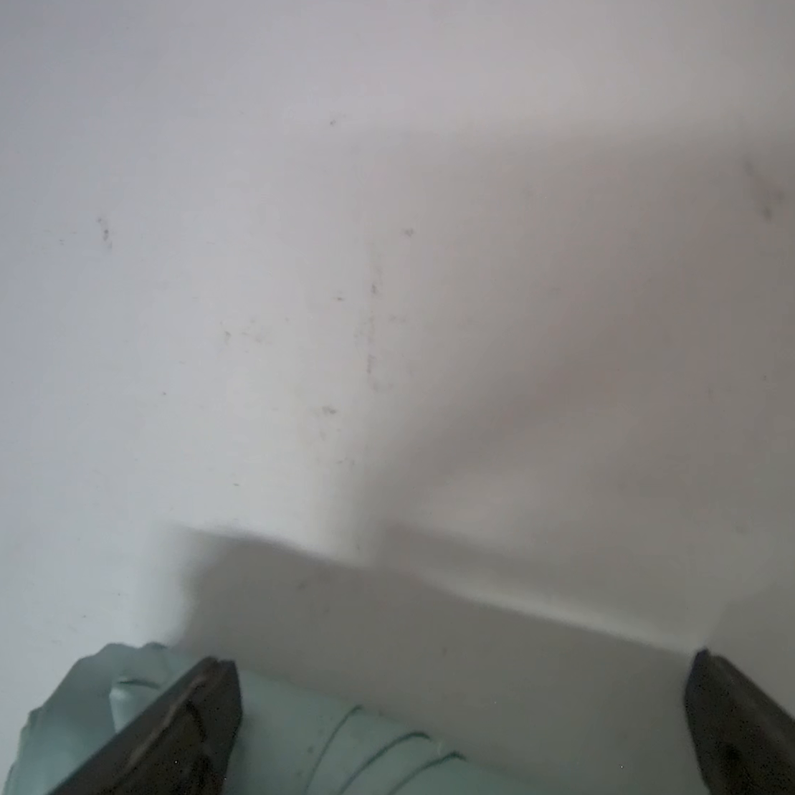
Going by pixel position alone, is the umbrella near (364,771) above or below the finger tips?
The umbrella near (364,771) appears below the finger tips in the shot.
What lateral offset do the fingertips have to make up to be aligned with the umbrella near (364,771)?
0.018m to the left or so.
